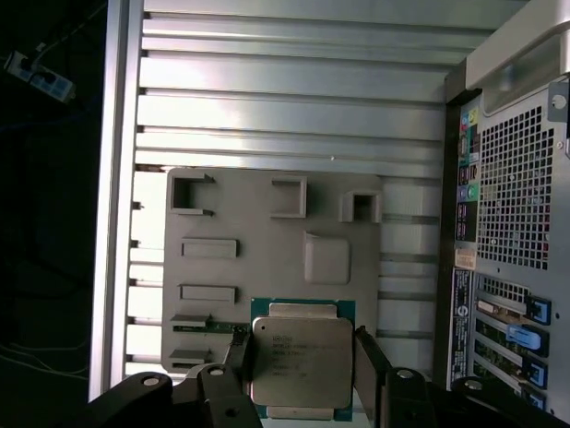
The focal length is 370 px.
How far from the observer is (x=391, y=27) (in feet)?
1.245

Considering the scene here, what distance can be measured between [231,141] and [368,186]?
148mm

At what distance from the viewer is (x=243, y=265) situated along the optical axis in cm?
36.8

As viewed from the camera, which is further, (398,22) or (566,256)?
(398,22)

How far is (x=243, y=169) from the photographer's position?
378mm

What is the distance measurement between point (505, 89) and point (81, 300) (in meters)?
1.319

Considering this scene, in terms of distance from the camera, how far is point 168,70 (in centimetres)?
38.0

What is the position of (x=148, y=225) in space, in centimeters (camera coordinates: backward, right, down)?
(-37.7, -14.1, 1.2)

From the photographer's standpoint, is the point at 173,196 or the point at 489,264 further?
the point at 173,196

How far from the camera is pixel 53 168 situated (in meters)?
1.202

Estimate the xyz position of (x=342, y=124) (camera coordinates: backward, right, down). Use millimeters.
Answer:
(-378, 59, -91)

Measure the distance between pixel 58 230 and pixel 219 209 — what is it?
1084 millimetres

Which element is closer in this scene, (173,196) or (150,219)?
(173,196)

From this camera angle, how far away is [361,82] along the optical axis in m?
0.379

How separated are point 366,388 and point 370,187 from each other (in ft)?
0.881

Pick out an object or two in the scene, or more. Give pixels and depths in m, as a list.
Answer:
- cpu (302, 362): 0.150 m
- grey fixture tray (266, 246): 0.369 m

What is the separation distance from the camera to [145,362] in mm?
376

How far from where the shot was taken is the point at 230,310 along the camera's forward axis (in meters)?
0.368
